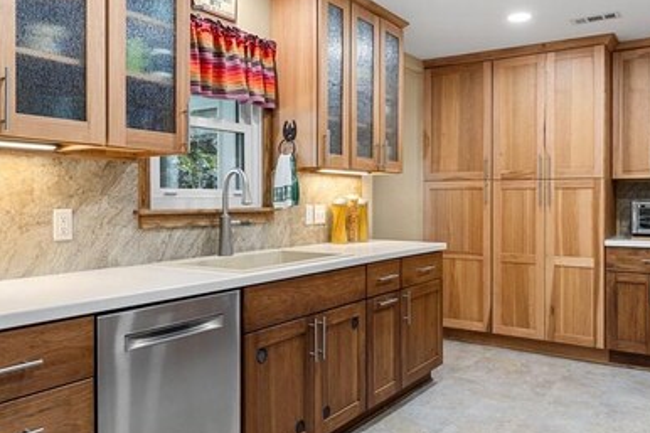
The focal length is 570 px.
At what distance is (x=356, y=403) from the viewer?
2.89m

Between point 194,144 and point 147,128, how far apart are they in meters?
0.75

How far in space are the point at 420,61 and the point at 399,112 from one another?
1321 mm

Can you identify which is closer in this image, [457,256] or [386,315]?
[386,315]

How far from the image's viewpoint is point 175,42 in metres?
2.28

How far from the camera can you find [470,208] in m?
4.90

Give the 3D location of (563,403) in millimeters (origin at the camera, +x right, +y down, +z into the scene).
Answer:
(1423, 1115, 3456)

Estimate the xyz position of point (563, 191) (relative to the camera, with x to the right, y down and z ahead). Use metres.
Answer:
(1.85, -0.20, 4.47)

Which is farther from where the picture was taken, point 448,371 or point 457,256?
point 457,256

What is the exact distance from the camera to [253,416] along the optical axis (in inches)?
87.9

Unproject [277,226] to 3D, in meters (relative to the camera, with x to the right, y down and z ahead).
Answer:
(-0.28, 0.06, 3.33)

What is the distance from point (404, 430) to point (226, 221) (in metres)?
1.43

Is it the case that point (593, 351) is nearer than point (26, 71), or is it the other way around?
point (26, 71)

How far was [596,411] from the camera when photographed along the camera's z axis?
3.32m

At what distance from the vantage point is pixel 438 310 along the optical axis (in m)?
3.72

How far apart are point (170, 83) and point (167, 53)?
0.39 ft

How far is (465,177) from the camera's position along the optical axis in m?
4.92

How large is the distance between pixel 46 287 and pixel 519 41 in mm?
3895

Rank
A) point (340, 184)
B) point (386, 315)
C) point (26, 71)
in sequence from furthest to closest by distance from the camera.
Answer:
point (340, 184), point (386, 315), point (26, 71)

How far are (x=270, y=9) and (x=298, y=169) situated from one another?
0.94m

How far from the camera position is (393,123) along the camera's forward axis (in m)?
3.97

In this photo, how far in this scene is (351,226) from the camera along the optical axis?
379cm

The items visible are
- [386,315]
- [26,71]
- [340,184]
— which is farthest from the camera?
[340,184]
